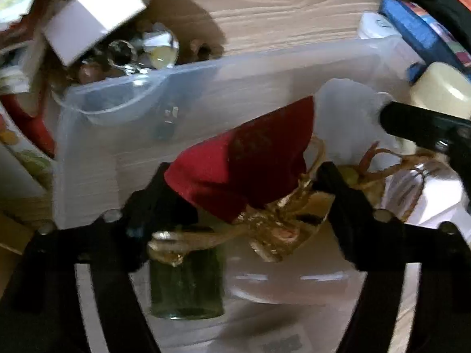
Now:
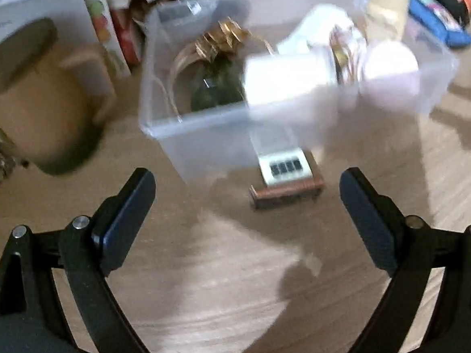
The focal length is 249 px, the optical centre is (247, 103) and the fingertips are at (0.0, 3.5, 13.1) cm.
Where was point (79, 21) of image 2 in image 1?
out of view
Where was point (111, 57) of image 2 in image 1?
[28, 156]
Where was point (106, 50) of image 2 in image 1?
[18, 152]
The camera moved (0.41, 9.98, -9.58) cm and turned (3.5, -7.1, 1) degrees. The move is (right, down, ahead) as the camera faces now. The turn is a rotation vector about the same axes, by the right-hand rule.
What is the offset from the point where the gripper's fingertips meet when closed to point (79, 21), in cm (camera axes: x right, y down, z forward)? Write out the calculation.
Match in image 1: out of view, so can't triangulate
Depth: about 18.9 cm
Right of the camera: about -16.1 cm
Down from the camera: about -7.9 cm
From the fingertips = (right, down, depth) - fingertips = (-16.1, -7.9, 18.9) - (0.0, 3.5, 13.1) = (-16.1, -11.4, 5.8) cm
Is that point where the fingertips would close? no
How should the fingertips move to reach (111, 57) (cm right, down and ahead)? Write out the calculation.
Match in image 1: (28, 156)
Lens distortion: too large to triangulate
Depth: about 23.8 cm
Right of the camera: about -14.8 cm
Down from the camera: about -5.0 cm
From the fingertips = (right, down, depth) - fingertips = (-14.8, -5.0, 23.8) - (0.0, 3.5, 13.1) = (-14.8, -8.5, 10.7) cm
Is that point where the fingertips would close? no
